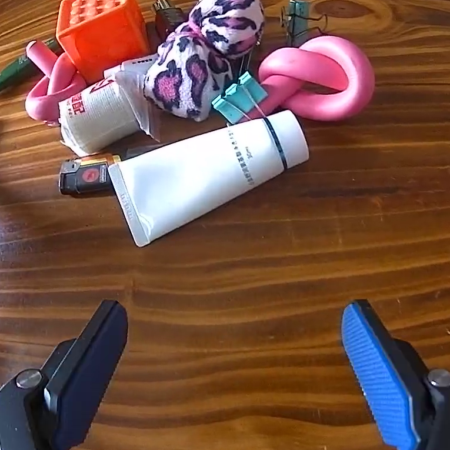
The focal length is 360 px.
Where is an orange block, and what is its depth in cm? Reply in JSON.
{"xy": [102, 29], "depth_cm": 20.3}
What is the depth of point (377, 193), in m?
0.178
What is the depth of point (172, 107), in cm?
19.4
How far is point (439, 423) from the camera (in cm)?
5.7
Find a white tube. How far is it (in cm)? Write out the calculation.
Pixel: (167, 186)
Edges: (122, 207), (305, 139)
Size in pixels = sqrt((305 - 122)^2 + (207 - 139)^2) = 195 px
Real size ≈ 9.8 cm
Distance from the camera = focal length * real size / size in pixels = 360 * 9.8 / 195 = 18.1 cm
